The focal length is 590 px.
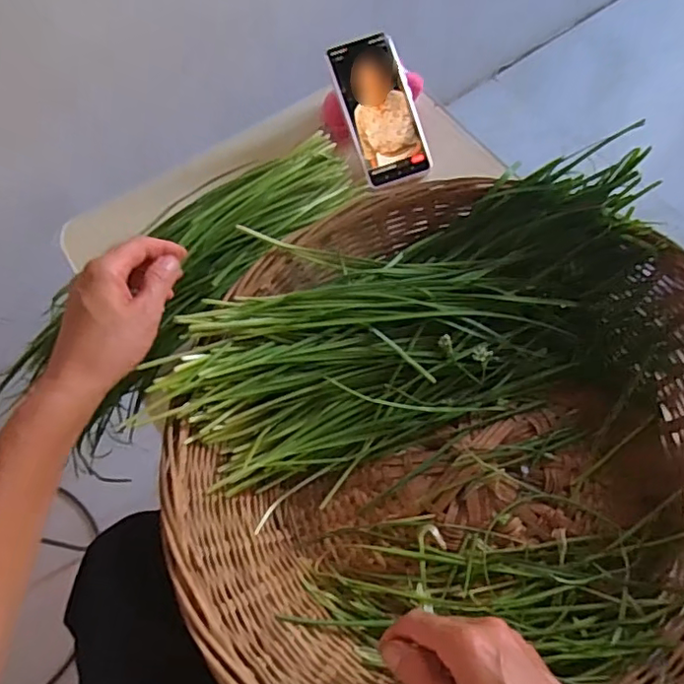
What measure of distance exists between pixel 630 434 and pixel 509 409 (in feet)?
0.35

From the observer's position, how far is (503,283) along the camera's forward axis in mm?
536

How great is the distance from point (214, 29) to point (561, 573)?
34.02 inches

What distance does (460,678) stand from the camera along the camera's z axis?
34.9cm

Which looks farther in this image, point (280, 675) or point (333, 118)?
point (333, 118)

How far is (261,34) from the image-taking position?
92.2 cm

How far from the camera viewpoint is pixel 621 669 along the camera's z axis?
421 millimetres

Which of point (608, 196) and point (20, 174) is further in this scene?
point (20, 174)

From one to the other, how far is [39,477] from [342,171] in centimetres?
42.8

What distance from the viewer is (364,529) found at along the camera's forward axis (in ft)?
1.64

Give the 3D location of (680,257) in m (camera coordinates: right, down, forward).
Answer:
(0.288, -0.072, 0.499)

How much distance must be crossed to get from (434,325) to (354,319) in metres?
0.07

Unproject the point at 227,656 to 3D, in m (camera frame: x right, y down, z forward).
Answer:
(-0.077, 0.212, 0.394)

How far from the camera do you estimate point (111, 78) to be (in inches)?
34.26

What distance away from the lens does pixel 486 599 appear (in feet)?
1.50

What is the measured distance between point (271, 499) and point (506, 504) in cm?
19.9

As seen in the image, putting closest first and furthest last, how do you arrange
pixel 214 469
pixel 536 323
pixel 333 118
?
pixel 214 469 < pixel 536 323 < pixel 333 118

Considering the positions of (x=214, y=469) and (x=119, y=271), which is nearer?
(x=119, y=271)

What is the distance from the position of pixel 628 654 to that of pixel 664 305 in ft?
0.94

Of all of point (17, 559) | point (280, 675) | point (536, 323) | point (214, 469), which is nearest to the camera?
point (17, 559)

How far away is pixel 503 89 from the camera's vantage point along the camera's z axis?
1.31 m

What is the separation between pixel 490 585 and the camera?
1.514ft

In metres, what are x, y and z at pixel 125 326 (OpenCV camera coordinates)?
(-0.157, -0.011, 0.424)
